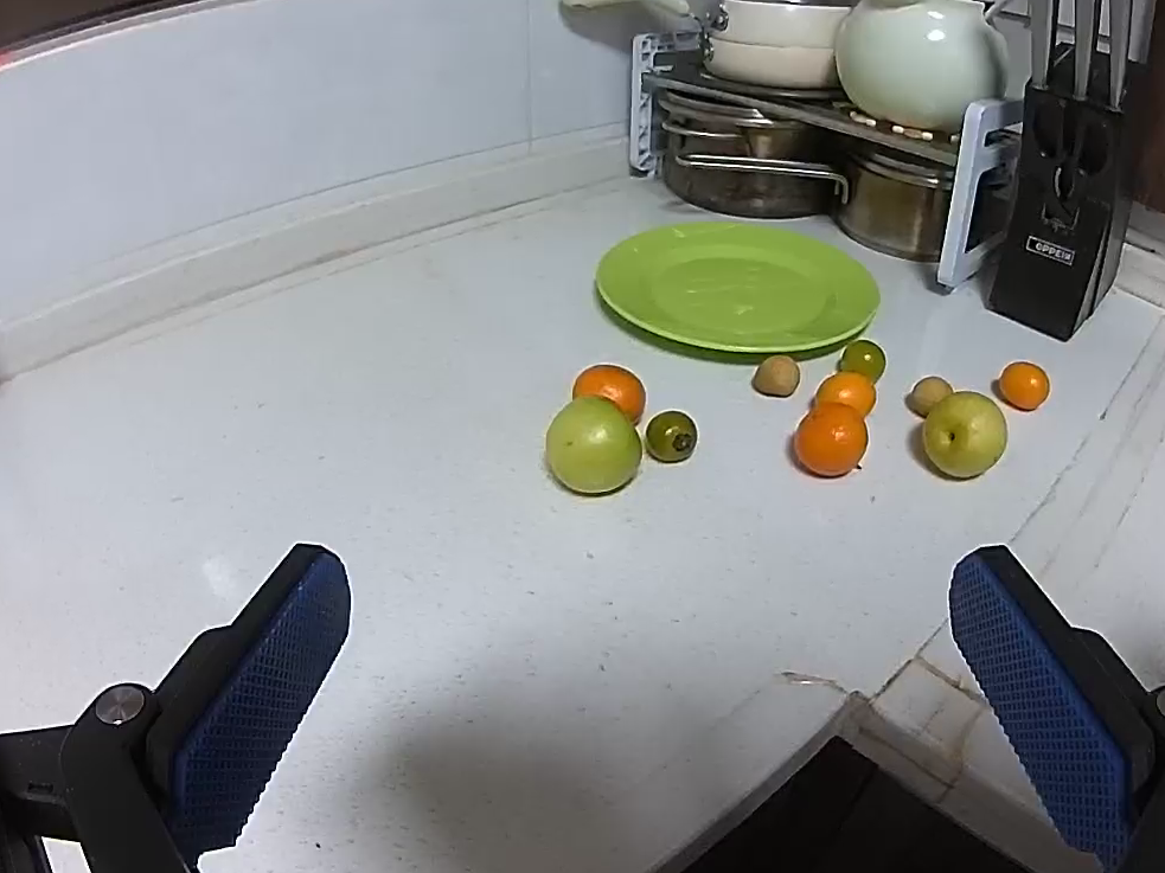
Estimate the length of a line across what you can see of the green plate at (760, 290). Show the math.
Physical size ≈ 22.1 cm
Edges: (596, 276), (878, 298)
Size in the image = √((878 - 596)² + (298 - 276)²) = 283 px
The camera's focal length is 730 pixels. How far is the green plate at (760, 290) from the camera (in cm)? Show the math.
Depth = focal length · physical size / size in the image = 730 · 22.1 / 283 = 57.0 cm
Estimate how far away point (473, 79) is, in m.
0.675
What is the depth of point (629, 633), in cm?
30.4
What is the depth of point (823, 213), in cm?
76.0
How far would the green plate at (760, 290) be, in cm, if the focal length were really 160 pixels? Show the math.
Depth = focal length · physical size / size in the image = 160 · 22.1 / 283 = 12.5 cm
